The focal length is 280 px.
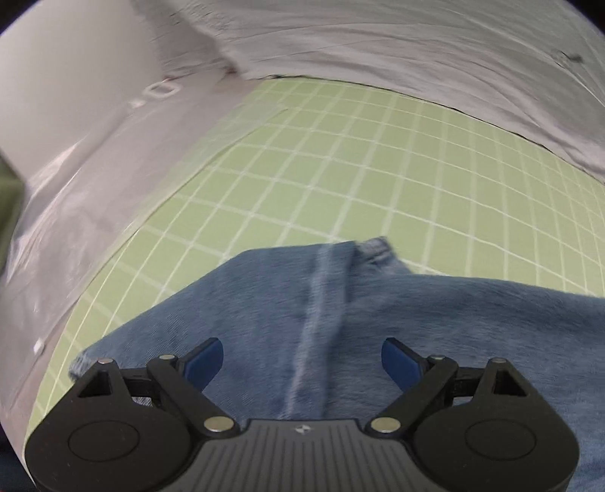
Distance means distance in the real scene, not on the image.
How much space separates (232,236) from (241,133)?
164mm

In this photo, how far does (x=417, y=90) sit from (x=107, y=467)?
0.49 meters

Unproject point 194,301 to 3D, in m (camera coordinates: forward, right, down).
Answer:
(0.203, -0.082, 0.021)

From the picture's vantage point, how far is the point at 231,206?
26.3cm

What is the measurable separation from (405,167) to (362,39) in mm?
273

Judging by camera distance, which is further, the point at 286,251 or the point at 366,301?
the point at 286,251

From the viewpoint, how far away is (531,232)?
216 mm

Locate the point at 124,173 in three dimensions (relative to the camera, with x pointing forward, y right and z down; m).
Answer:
(0.320, -0.251, -0.142)

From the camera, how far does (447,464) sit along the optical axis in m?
0.04

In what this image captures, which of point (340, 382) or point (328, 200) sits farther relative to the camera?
point (328, 200)

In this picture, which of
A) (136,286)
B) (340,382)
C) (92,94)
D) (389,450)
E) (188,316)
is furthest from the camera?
(92,94)

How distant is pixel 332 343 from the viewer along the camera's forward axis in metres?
0.17

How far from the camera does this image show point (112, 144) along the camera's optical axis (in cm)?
37.4

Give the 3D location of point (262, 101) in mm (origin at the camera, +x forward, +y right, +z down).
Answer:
(361, -60, -258)

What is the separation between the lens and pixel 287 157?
0.29 metres

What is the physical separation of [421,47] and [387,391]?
18.19 inches

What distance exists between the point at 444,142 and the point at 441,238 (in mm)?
150

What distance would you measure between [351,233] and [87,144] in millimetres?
505

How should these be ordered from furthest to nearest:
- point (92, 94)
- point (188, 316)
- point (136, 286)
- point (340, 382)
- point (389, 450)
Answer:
point (92, 94)
point (136, 286)
point (188, 316)
point (340, 382)
point (389, 450)

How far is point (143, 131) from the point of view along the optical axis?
373 millimetres

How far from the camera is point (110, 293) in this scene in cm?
23.0

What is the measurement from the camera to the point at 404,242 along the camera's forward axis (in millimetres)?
225

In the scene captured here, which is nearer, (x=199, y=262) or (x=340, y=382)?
(x=340, y=382)
